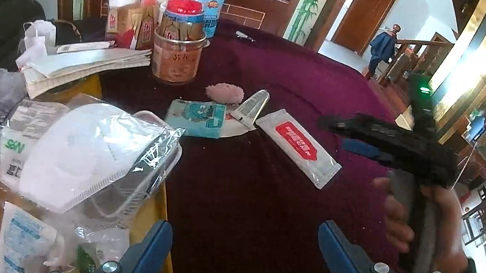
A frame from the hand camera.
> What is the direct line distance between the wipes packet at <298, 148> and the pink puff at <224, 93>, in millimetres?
About 139 millimetres apart.
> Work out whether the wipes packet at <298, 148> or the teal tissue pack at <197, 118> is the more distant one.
The wipes packet lies farther out.
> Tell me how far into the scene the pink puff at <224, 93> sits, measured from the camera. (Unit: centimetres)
Approximately 31.9 centimetres.
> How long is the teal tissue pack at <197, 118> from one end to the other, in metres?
I'd say 0.077 metres.
